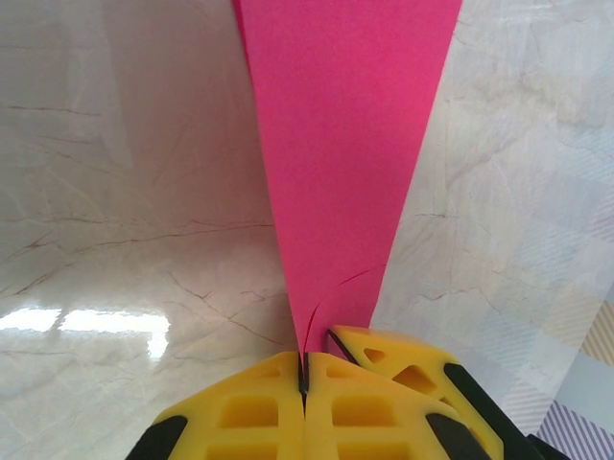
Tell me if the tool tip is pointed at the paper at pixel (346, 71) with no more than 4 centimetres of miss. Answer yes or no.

no

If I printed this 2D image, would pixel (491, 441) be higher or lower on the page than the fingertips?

In the 2D image, pixel (491, 441) appears lower than the fingertips.

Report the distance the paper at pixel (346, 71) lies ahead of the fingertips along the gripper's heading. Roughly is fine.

The forward offset of the paper at pixel (346, 71) from the gripper's fingertips along the approach axis is 7 centimetres.

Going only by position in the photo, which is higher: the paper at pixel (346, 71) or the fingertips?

The paper at pixel (346, 71) is higher in the photo.

